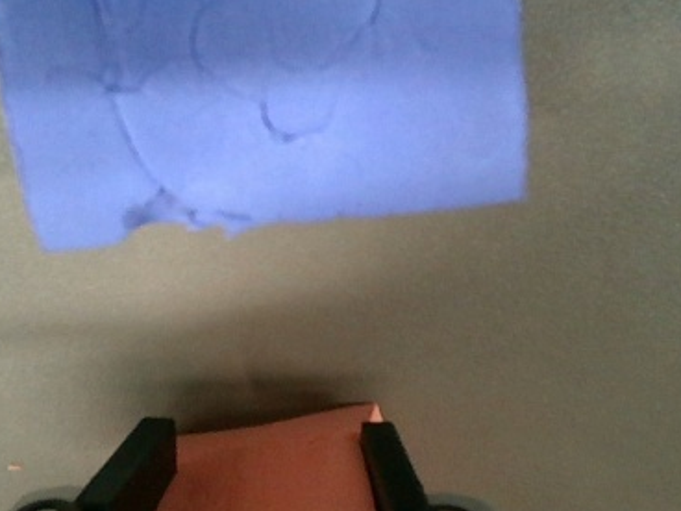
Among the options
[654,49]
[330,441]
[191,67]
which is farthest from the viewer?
[330,441]

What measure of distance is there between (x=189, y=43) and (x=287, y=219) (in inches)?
0.94

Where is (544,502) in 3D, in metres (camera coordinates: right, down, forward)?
(0.051, 0.061, 0.184)

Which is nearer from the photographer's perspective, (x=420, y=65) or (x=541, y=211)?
(x=420, y=65)

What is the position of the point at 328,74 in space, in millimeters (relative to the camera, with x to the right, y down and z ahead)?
(-1, -21, 81)

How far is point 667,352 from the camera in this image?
16.8cm

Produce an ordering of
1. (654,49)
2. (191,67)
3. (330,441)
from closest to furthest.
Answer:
1. (191,67)
2. (654,49)
3. (330,441)

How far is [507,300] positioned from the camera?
0.161 metres

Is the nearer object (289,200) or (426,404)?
(289,200)

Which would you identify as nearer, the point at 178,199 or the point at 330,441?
the point at 178,199

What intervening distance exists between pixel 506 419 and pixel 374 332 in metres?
0.040

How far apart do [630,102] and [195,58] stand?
0.099 m

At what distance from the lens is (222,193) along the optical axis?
8.6cm

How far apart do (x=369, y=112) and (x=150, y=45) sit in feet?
0.085

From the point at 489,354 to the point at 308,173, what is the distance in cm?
9.5

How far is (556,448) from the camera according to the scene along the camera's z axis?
0.583ft

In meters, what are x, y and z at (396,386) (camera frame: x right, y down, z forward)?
(0.013, 0.030, 0.169)

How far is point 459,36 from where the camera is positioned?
0.081 metres

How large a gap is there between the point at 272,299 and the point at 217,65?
8.4 centimetres

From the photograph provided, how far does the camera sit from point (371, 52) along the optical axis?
0.265ft

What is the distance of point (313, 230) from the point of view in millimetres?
152

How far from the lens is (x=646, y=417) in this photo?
175mm

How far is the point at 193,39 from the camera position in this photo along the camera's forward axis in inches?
3.10
